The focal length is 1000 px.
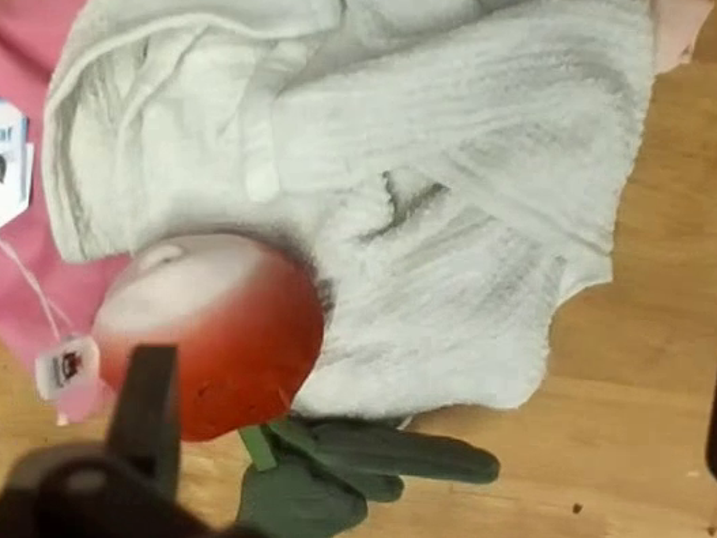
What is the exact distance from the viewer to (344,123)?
13.03 inches

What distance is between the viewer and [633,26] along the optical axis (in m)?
0.345

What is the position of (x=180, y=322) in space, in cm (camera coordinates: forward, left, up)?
(33.7, 6.1, -1.8)

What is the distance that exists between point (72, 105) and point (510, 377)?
0.658 ft

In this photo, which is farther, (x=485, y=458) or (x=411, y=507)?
(x=411, y=507)

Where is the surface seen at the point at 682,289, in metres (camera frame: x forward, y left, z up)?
(0.449, -0.139, -0.009)

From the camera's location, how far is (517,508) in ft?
1.675

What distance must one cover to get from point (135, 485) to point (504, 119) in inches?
9.53

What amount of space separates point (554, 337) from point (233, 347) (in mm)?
179

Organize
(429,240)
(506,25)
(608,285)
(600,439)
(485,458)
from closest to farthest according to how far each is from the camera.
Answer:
(506,25)
(429,240)
(485,458)
(608,285)
(600,439)

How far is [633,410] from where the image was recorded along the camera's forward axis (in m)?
0.480

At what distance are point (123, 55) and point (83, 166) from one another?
0.045 metres

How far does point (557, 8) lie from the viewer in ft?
1.083

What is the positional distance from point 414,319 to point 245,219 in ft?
0.252

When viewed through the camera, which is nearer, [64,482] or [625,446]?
[64,482]

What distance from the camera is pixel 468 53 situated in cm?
32.4

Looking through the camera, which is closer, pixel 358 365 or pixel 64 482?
pixel 64 482

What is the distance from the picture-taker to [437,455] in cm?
41.5

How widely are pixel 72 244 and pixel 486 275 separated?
15.7 centimetres

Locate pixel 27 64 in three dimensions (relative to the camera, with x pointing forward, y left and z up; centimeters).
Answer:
(35.9, 12.3, 7.6)

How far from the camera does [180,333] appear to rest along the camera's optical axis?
33.7cm

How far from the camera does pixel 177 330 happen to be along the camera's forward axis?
0.337 metres

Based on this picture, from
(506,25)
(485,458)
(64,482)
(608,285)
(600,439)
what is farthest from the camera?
(600,439)
